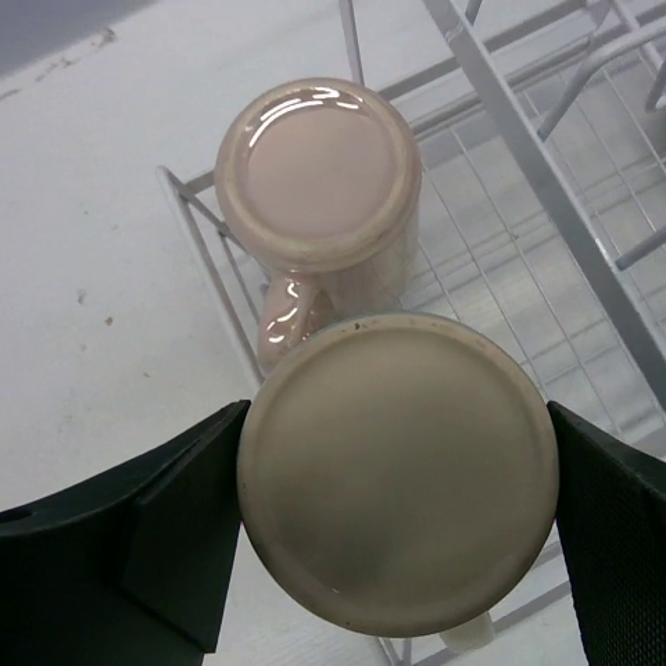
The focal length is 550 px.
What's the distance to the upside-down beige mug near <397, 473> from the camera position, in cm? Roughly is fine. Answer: ~12 centimeters.
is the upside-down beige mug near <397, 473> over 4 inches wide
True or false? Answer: False.
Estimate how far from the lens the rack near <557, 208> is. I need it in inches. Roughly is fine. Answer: ~5 inches.
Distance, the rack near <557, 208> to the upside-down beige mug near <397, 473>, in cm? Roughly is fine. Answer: ~7 centimeters.
